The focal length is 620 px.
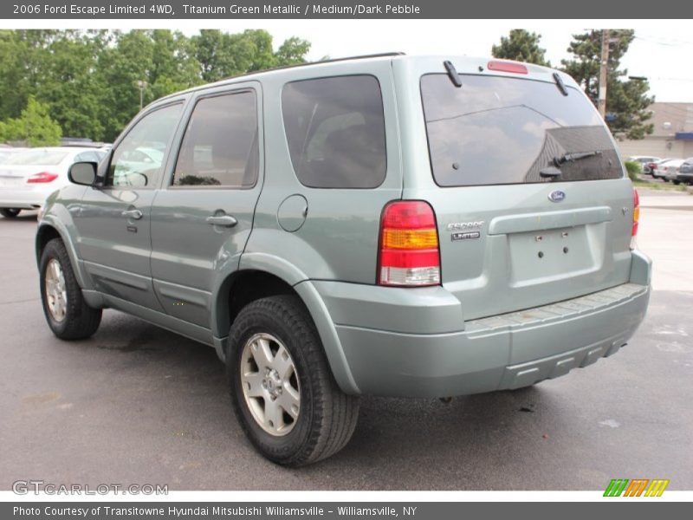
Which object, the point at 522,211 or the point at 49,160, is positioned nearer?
the point at 522,211

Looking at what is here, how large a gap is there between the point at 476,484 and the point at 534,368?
0.65 meters

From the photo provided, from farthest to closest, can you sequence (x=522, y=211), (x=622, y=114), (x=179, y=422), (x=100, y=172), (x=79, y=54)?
(x=79, y=54), (x=622, y=114), (x=100, y=172), (x=179, y=422), (x=522, y=211)

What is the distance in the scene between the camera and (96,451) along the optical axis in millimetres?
3230

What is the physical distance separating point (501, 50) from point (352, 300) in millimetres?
41242

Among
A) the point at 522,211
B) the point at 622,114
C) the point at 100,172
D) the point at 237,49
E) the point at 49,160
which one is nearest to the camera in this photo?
the point at 522,211

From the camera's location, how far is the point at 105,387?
13.5ft

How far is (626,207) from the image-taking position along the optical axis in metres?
3.39

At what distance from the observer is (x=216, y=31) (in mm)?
63500

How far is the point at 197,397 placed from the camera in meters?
3.99

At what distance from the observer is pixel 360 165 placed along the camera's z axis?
2.77 metres

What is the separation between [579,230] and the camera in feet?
10.3

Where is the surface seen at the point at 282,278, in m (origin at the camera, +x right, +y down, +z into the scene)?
(-0.30, 0.09, 2.91)

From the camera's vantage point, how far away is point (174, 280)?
3.77 metres

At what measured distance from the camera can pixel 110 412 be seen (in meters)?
3.72

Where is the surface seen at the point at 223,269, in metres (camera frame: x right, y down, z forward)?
(-0.65, 0.05, 3.30)

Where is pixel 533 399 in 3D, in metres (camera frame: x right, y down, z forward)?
(1.20, 0.89, 4.00)

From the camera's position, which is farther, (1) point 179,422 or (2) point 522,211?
(1) point 179,422

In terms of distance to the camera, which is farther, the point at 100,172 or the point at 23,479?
the point at 100,172

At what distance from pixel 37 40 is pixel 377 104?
61.0 meters

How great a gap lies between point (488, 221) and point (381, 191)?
1.63 feet

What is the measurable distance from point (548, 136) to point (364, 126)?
959 mm

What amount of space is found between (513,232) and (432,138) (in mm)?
567
